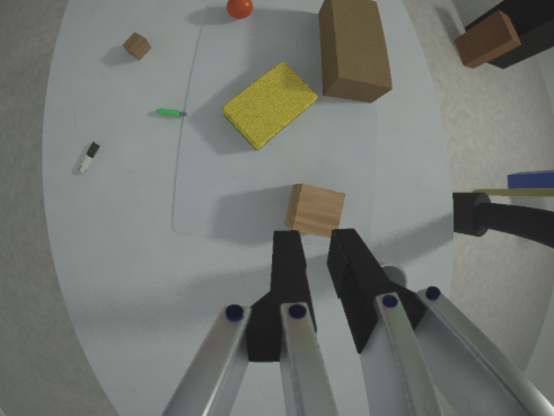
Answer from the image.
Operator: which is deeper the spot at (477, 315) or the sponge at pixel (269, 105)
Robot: The spot at (477, 315)
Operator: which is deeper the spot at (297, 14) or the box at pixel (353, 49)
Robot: The spot at (297, 14)
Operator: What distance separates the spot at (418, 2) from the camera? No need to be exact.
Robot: Roughly 132 cm
